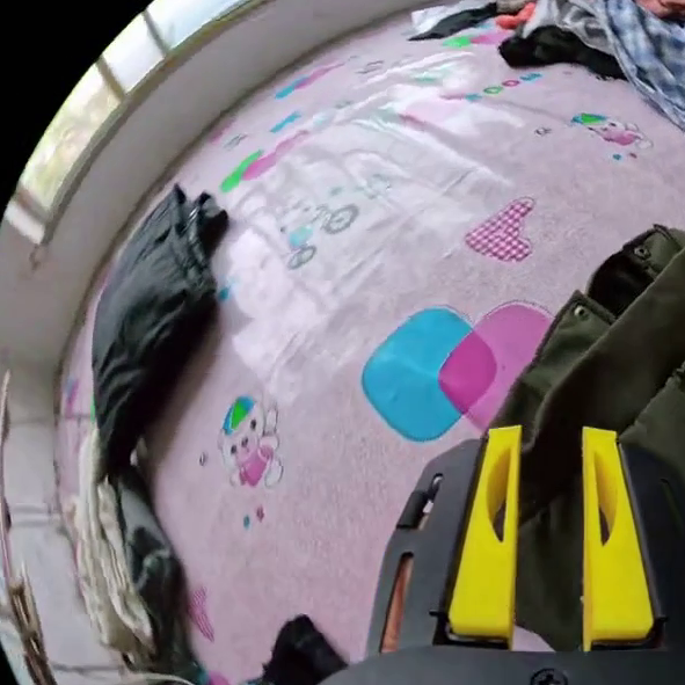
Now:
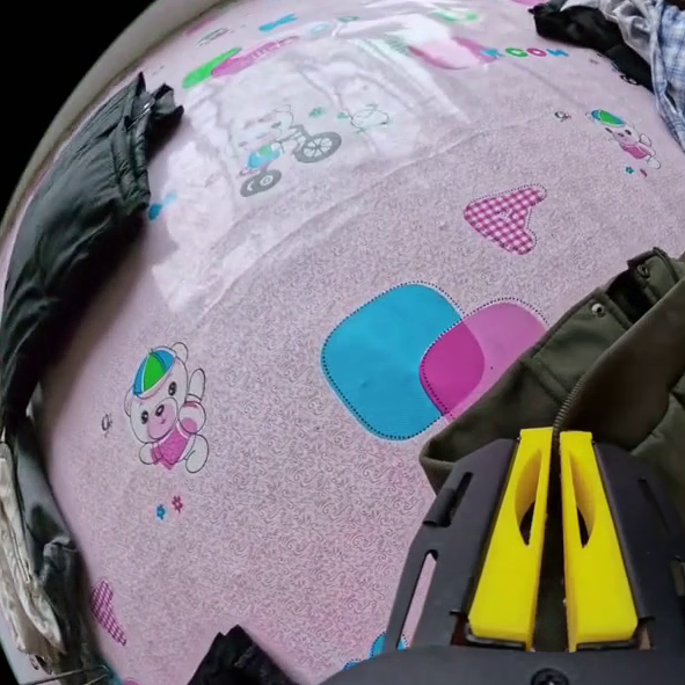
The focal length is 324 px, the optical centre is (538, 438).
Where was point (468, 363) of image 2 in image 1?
[481, 366]
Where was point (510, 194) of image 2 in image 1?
[503, 212]
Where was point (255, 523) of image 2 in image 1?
[317, 522]
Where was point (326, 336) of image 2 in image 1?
[364, 364]
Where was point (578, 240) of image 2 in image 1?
[574, 234]
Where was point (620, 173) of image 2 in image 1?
[608, 162]
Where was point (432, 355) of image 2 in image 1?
[449, 364]
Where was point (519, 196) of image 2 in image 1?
[511, 211]
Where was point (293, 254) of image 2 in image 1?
[334, 306]
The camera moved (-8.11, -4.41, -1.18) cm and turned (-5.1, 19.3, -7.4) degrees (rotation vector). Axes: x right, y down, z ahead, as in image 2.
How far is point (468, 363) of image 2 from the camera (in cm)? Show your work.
In image 1: (481, 366)
Lens distortion: small
Corrected for the turn = (481, 366) rotated by (5.1, -19.3, 7.4) degrees = (367, 308)
Parallax in x = 367 − 468 = -101 px
Pixels from centre = 367 − 538 = -171 px
Depth = (focal length × move right − pixels from centre × move ahead) / parallax = (324 × (-8.11) − (-171) × (-1.18)) / (-101) = (-2627.64 − 201.78) / (-101) = -2829.42 / (-101) = 28.0 cm
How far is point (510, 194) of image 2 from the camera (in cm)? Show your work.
In image 1: (503, 212)
Lens distortion: too large to triangulate
Depth ≈ 30.0 cm
